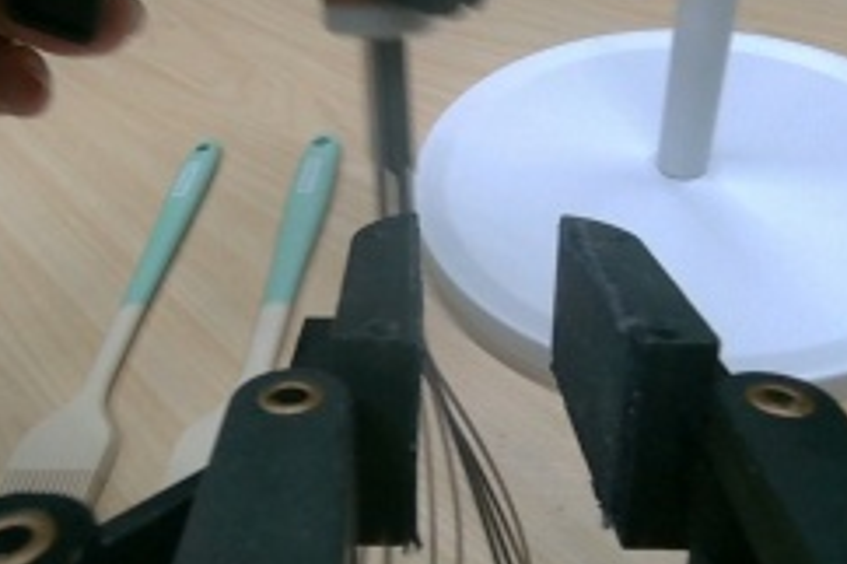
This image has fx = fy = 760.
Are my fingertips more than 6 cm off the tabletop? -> yes
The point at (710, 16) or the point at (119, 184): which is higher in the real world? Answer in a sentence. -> It's the point at (710, 16).
